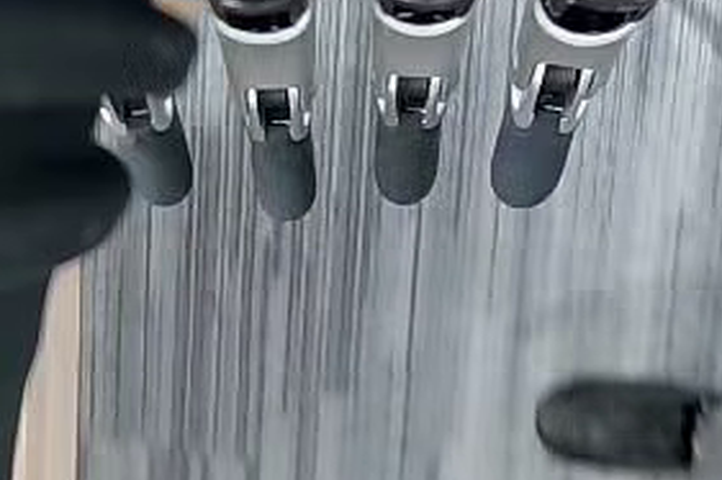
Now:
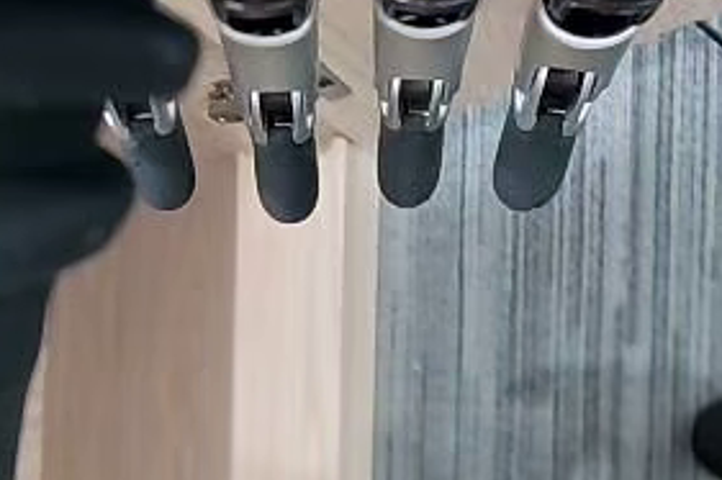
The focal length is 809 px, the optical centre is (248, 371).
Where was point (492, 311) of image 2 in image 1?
[178, 255]
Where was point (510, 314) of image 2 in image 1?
[191, 258]
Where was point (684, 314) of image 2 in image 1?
[314, 263]
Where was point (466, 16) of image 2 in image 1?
on the gripper
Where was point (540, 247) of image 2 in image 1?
[214, 200]
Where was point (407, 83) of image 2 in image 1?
on the gripper
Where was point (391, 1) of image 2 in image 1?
on the gripper
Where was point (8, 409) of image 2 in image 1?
on the gripper
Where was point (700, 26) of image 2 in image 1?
hidden
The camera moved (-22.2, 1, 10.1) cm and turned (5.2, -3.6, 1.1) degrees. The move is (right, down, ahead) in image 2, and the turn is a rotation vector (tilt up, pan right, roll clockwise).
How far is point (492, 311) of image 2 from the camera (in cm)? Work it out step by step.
In image 1: (178, 255)
Lens distortion: small
Corrected for the turn = (178, 255) rotated by (-5.2, 3.6, -1.1) degrees = (228, 330)
Parallax in x = 228 - 492 = -264 px
Pixels from centre = 228 - 248 = -20 px
Depth = (focal length · move right - pixels from centre · move ahead) / parallax = (809 · (-22.2) - (-20) · 10.1) / (-264) = (-17959.8 - (-202)) / (-264) = -17757.8 / (-264) = 67.3 cm
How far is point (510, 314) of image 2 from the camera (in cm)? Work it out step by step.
In image 1: (191, 258)
Lens distortion: small
Corrected for the turn = (191, 258) rotated by (-5.2, 3.6, -1.1) degrees = (241, 333)
Parallax in x = 241 - 510 = -269 px
Pixels from centre = 241 - 248 = -7 px
Depth = (focal length · move right - pixels from centre · move ahead) / parallax = (809 · (-22.2) - (-7) · 10.1) / (-269) = (-17959.8 - (-70.7)) / (-269) = -17889.1 / (-269) = 66.5 cm
